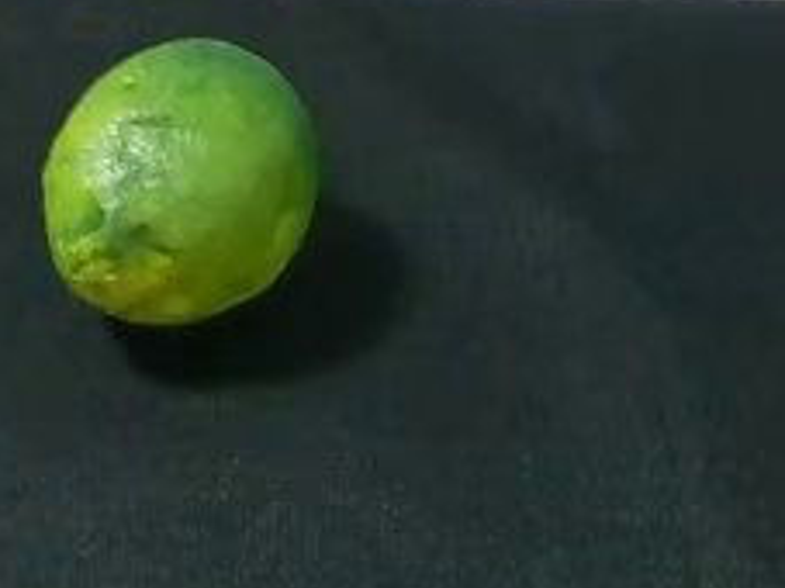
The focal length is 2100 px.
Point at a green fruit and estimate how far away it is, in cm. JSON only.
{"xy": [185, 185], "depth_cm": 51.8}
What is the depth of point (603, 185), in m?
0.617
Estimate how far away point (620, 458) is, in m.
0.540
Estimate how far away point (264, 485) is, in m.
0.516
